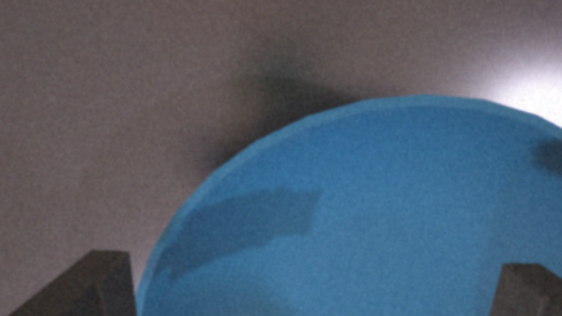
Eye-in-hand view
* **the bowl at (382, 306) forward offset from the gripper tips along the approach axis (cm):** 6.7
* **required TCP move to reach the surface at (509, 49) (cm):** right by 8.5 / up by 6.9 / forward by 7.3
* **gap fingertips the surface at (172, 167) (cm):** 9.5
* **the bowl alignment move from the gripper's centerline (cm):** right by 4.2 / down by 5.3
* **left or right from the gripper to the surface at (276, 257):** left
* **the surface at (276, 257) distance along gripper axis (cm):** 6.6
